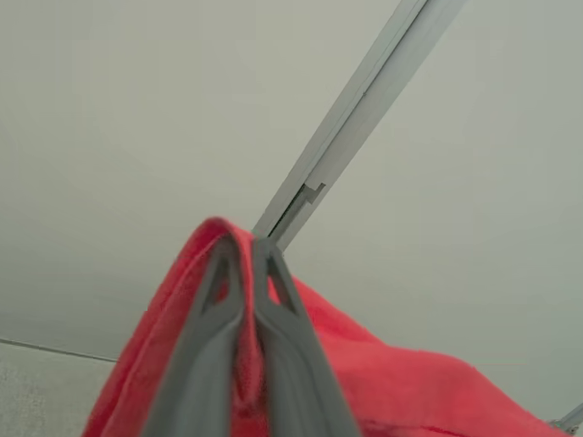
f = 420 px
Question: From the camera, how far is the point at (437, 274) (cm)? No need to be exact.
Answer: Approximately 76 cm.

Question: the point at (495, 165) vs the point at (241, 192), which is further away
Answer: The point at (495, 165).

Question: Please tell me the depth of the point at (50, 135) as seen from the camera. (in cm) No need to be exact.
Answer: Approximately 46 cm.

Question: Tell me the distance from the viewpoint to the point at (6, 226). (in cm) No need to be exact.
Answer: Approximately 49 cm.

